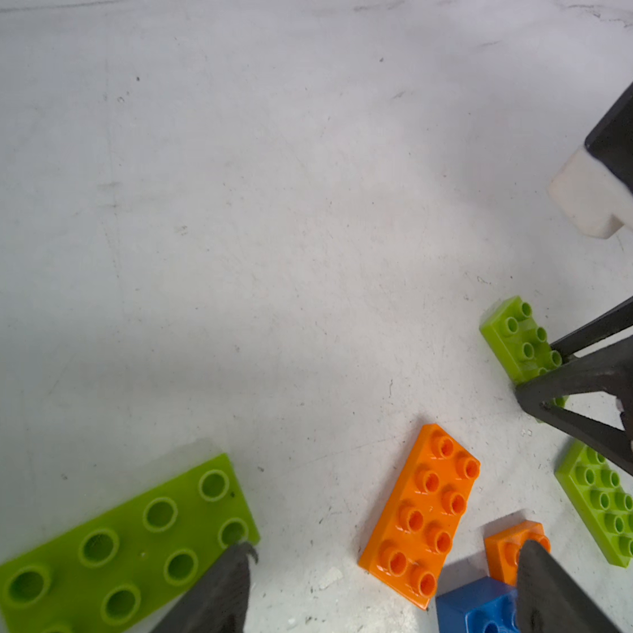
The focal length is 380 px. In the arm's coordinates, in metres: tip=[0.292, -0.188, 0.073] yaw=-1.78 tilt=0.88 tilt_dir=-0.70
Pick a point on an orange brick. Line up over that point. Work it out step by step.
Orange brick: at (420, 514)
Spot straight below the gripper: (288, 523)
Error right in the picture ≈ 0.051 m
Error up in the picture ≈ 0.002 m
Picture right, in the arm's axes = (cos(yaw), sin(yaw)) = (cos(-1.78), sin(-1.78)) = (-0.208, -0.978)
Picture up, in the arm's axes = (-sin(yaw), cos(yaw)) = (0.978, -0.208)
Move = error right × picture right + error up × picture up = 0.051 × (-0.208, -0.978) + 0.002 × (0.978, -0.208) = (-0.009, -0.050) m
Target = tip + move = (0.292, -0.188) + (-0.009, -0.050) = (0.283, -0.238) m
Distance to move = √((-0.009)² + (-0.050)²) = 0.051 m
Lined up before the move (within 0.02 m)? 0.051 ≥ 0.02, so no
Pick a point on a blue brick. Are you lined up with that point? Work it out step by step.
Blue brick: at (477, 629)
Spot straight below the gripper: (288, 523)
Error right in the picture ≈ 0.071 m
Error up in the picture ≈ -0.038 m
Picture right, in the arm's axes = (cos(yaw), sin(yaw)) = (cos(-1.78), sin(-1.78)) = (-0.208, -0.978)
Picture up, in the arm's axes = (-sin(yaw), cos(yaw)) = (0.978, -0.208)
Move = error right × picture right + error up × picture up = 0.071 × (-0.208, -0.978) + (-0.038) × (0.978, -0.208) = (-0.052, -0.062) m
Target = tip + move = (0.292, -0.188) + (-0.052, -0.062) = (0.240, -0.250) m
Distance to move = √((-0.052)² + (-0.062)²) = 0.081 m
Lined up (within 0.02 m)? 0.081 ≥ 0.02, so no
